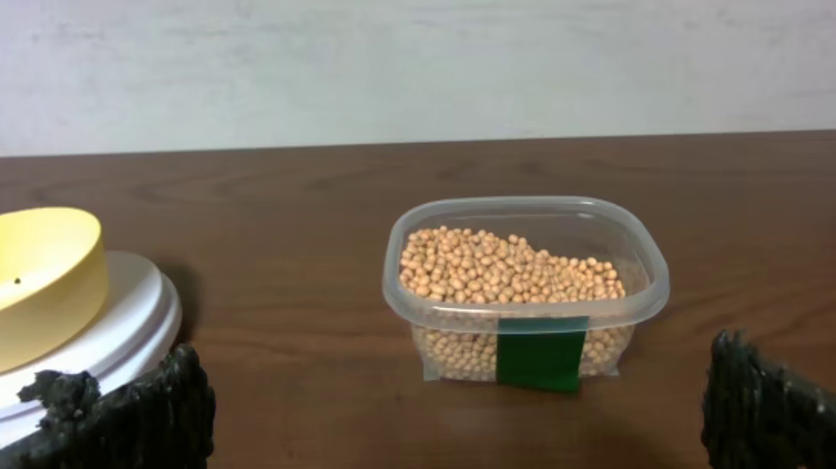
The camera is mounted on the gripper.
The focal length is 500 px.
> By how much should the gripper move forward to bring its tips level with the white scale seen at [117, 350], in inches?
6.0 in
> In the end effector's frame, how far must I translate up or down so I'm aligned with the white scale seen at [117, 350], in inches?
4.5 in down
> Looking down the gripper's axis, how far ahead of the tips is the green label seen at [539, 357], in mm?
142 mm
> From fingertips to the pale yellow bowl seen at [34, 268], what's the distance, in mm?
352 mm
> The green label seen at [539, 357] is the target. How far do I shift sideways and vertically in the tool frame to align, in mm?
48 mm right, 108 mm down
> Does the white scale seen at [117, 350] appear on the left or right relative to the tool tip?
left
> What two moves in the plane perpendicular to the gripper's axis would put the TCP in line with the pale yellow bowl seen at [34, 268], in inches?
10.7 in left, 3.6 in down
